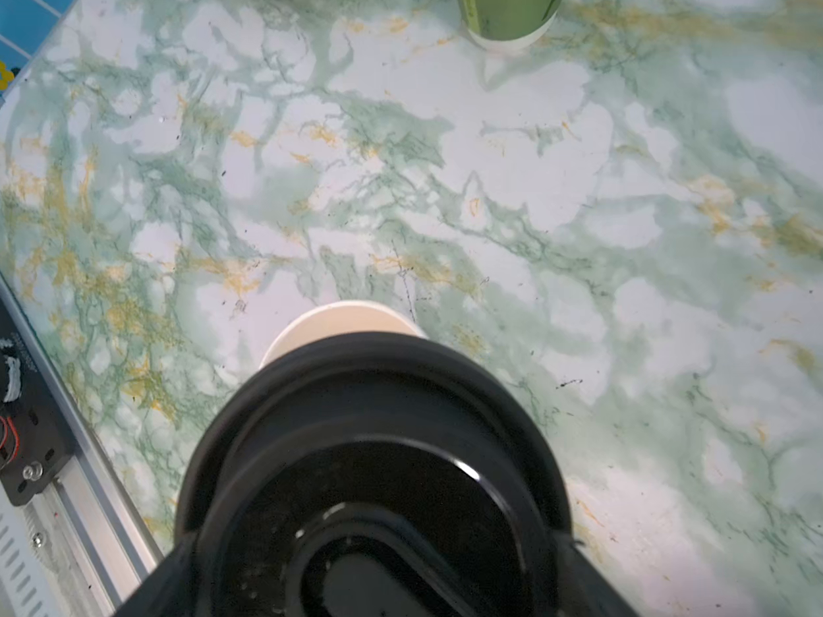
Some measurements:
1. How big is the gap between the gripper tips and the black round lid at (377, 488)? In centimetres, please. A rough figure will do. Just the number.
2
